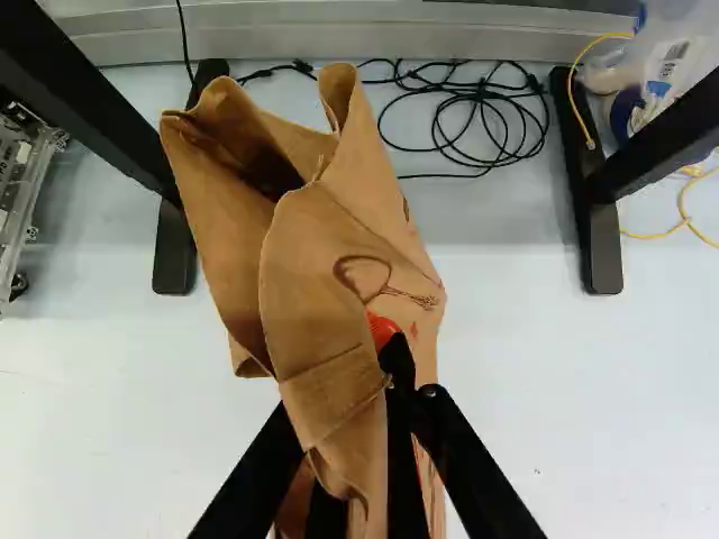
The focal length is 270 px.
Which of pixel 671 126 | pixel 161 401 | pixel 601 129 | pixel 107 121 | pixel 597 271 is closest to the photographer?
pixel 107 121

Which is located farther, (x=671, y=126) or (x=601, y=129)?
(x=601, y=129)

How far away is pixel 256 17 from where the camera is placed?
606 mm

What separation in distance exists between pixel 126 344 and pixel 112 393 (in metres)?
0.094

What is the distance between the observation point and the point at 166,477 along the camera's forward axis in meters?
0.473

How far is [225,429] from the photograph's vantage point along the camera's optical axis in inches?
19.47

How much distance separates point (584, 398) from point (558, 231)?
1.166 ft

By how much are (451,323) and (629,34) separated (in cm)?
85.2

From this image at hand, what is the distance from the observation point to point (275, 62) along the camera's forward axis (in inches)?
27.49

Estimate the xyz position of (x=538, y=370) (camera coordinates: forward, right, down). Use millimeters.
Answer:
(538, 341, 181)

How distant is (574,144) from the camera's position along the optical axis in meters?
0.613

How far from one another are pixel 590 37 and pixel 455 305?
2.487ft

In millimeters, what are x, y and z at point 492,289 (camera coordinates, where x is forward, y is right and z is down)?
(574, 264, 19)

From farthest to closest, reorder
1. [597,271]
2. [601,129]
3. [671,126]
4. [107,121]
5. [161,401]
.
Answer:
[601,129], [597,271], [161,401], [671,126], [107,121]

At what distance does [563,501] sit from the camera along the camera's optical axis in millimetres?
484

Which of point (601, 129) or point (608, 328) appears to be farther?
point (601, 129)

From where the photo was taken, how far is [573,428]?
514 millimetres

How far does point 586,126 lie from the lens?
619 mm

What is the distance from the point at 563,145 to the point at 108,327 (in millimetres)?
1097

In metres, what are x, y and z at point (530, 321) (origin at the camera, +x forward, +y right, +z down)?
(0.560, 0.338, 0.087)

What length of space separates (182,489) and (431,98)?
3.282 ft

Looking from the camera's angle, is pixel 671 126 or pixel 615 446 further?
pixel 615 446

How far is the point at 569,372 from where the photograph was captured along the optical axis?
53.9 cm
